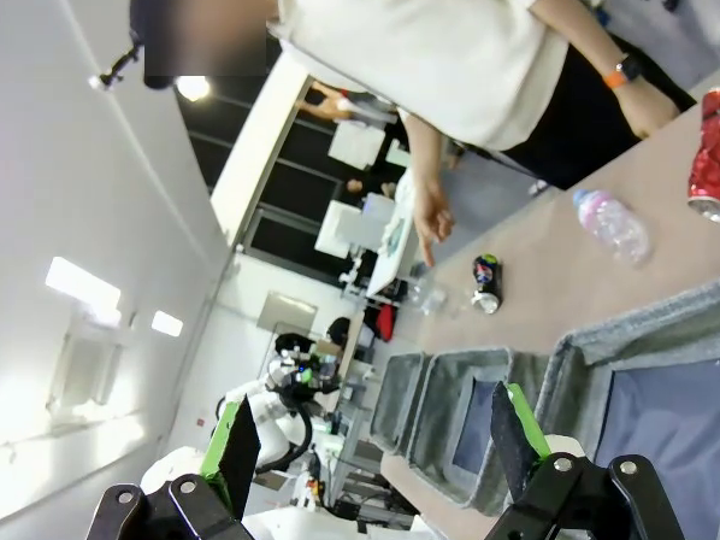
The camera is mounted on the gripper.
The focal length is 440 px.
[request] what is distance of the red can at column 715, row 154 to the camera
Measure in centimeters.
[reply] about 30.1 cm
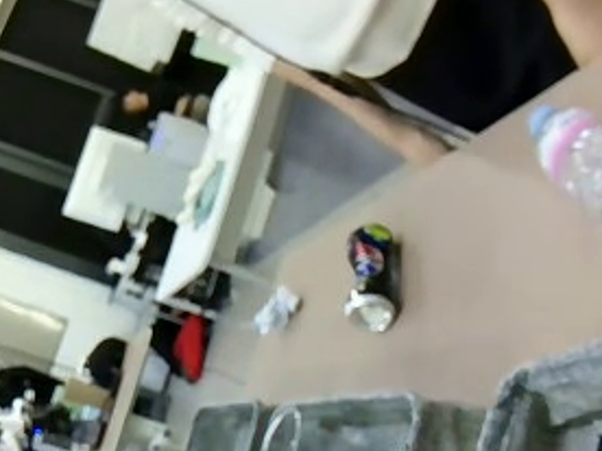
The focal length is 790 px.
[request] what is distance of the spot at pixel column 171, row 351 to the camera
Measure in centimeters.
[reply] about 540.3 cm
